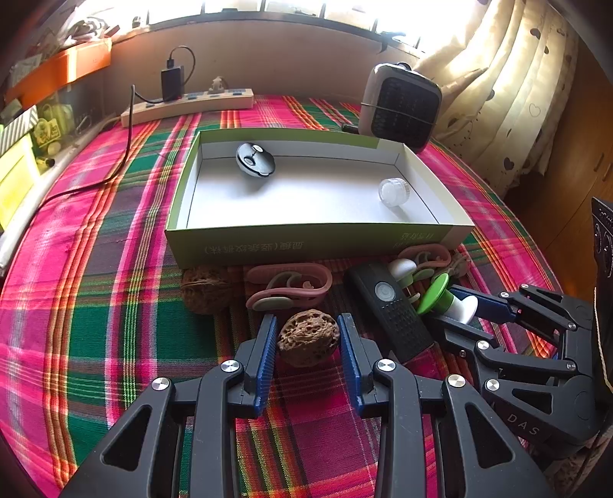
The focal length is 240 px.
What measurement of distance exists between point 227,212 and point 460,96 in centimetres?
72.4

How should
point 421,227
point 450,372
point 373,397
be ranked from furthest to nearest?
point 421,227, point 450,372, point 373,397

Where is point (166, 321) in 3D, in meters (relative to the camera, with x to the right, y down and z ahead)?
(-0.082, 0.036, 0.118)

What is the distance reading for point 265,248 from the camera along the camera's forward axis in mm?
138

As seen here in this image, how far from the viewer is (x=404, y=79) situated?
8.99 inches

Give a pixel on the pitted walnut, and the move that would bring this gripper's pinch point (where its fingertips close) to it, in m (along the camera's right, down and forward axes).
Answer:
(308,337), offset (0.001, -0.001, -0.031)

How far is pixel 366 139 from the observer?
241 millimetres

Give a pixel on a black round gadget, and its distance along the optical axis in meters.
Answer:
[255, 160], 0.196 meters

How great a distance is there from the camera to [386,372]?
0.072 metres

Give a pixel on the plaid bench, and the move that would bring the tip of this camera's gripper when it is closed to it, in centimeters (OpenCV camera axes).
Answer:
[115, 291], offset (-12.8, -1.4, -1.1)

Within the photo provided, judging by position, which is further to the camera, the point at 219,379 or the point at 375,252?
the point at 375,252

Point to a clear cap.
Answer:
[394, 192]

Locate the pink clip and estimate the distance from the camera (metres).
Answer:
[288, 285], 0.131 metres

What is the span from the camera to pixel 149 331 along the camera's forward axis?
11.1 centimetres

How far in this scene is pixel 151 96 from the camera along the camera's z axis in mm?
369

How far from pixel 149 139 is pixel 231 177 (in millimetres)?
184

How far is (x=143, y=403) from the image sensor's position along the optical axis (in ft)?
0.170

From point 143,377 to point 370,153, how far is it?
302 mm

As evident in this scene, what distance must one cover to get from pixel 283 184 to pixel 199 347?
15.5 centimetres

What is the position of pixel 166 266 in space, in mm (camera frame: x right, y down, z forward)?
(-94, 4, 139)

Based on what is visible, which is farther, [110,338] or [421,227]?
[421,227]

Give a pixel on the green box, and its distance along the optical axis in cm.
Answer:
(314, 239), 14.2 cm

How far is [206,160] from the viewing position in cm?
21.6
